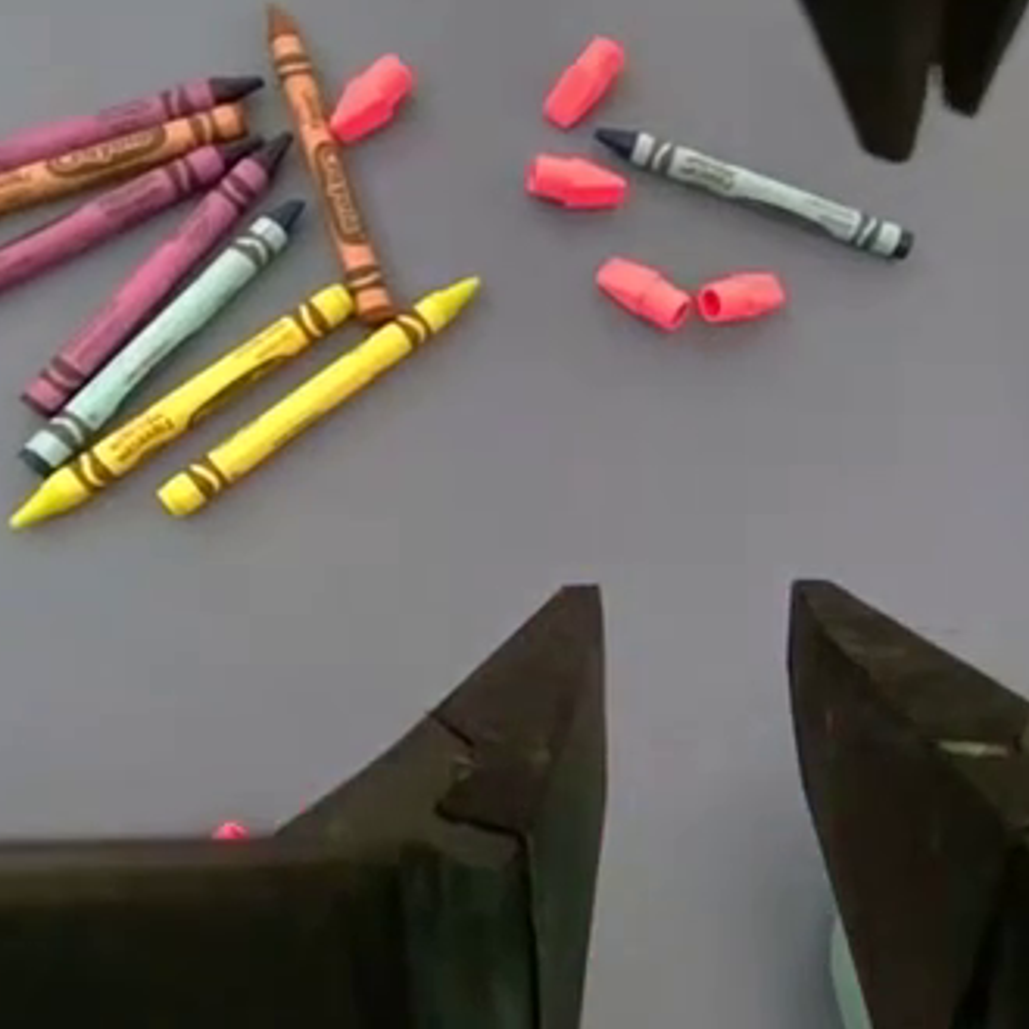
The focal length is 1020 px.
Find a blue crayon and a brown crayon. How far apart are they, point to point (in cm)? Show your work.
Blue crayon: at (247, 254), depth ≈ 24.5 cm
Brown crayon: at (282, 29), depth ≈ 26.3 cm
Difference across the image ≈ 6.2 cm
Depth difference = 26.3 - 24.5 = 1.8 cm
Distance = √(difference across the image² + depth difference²) = √(6.2² + 1.8²) = 6.5 cm
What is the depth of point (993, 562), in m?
0.27
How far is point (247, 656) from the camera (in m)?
0.23
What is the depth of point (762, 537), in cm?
26.1
